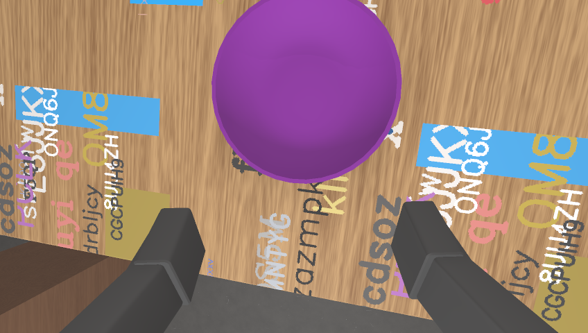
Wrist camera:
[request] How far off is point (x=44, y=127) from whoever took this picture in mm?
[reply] 259 mm
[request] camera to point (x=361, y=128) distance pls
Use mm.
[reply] 199 mm
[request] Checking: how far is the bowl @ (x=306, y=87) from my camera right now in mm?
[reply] 209 mm
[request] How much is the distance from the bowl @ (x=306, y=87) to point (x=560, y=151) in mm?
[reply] 181 mm
